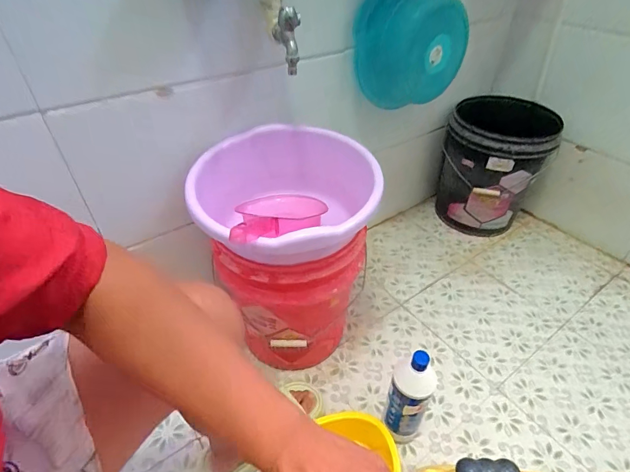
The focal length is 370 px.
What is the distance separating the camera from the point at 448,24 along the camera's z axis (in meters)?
0.773

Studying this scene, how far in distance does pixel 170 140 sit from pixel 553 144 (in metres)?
1.021

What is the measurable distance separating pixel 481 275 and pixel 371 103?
612 millimetres

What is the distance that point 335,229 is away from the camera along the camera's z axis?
0.572 m

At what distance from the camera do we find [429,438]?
2.539 feet

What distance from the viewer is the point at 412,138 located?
117.7cm

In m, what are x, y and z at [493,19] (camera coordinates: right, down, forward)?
(0.519, -0.628, 1.078)

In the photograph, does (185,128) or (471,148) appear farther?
(471,148)

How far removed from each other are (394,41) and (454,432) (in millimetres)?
832

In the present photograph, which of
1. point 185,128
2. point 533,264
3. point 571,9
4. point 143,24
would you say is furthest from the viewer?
point 533,264

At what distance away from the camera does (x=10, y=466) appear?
0.341 m

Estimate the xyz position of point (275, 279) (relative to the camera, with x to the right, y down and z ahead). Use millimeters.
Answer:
(-68, 76, 647)

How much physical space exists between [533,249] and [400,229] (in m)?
0.429

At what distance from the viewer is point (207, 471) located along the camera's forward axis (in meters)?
0.736

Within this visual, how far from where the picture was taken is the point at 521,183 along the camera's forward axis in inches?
43.40

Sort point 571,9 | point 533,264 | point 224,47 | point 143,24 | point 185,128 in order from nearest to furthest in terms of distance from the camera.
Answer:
point 143,24 → point 224,47 → point 185,128 → point 571,9 → point 533,264

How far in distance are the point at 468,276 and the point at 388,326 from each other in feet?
1.062

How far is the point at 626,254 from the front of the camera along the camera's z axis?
118.0 centimetres

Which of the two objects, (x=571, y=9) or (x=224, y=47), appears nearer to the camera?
(x=224, y=47)

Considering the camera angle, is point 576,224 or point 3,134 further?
point 576,224

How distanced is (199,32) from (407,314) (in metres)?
0.819

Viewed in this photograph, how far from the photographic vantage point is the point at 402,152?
121.4 centimetres

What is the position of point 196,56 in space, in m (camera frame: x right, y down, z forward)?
(-0.207, -0.314, 0.650)
